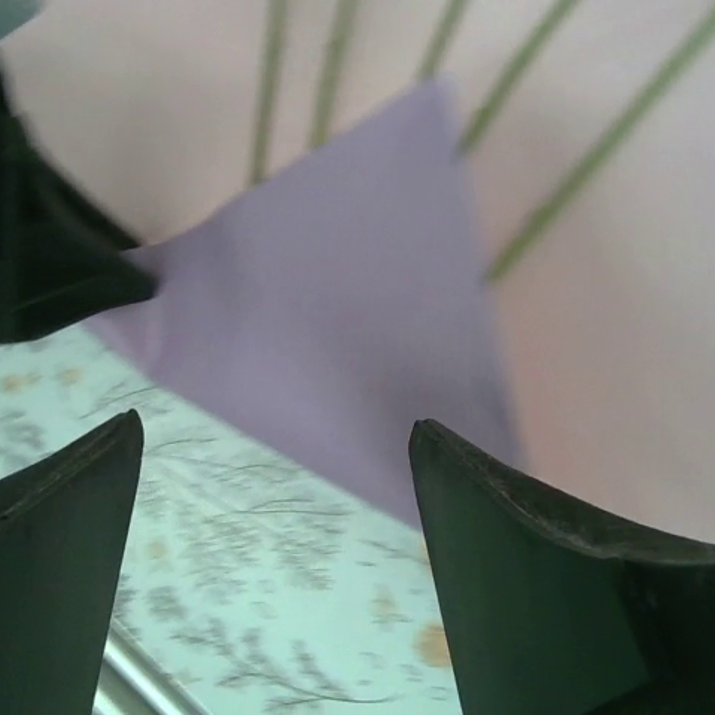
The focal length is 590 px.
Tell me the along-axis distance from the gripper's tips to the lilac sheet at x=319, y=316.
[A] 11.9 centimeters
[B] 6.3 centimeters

[A] 11.9 centimeters

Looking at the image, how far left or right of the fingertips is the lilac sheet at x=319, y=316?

Right by 2.0 centimeters

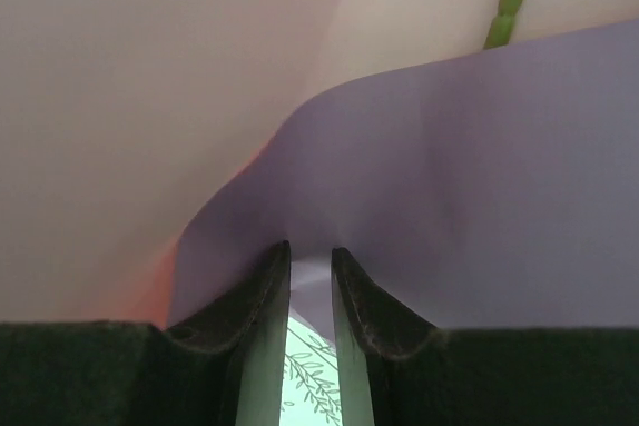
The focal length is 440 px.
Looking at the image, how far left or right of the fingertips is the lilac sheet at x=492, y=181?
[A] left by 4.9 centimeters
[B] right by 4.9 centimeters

[B] right by 4.9 centimeters

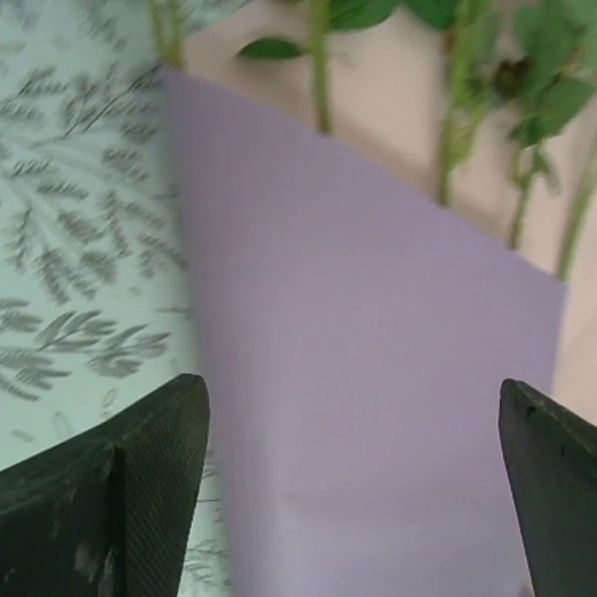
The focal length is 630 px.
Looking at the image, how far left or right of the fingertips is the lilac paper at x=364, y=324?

Right by 0.6 centimeters

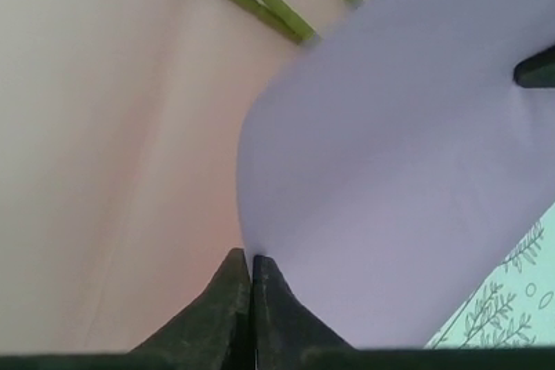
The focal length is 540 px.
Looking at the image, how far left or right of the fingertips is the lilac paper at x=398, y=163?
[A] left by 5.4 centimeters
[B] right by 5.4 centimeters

[B] right by 5.4 centimeters

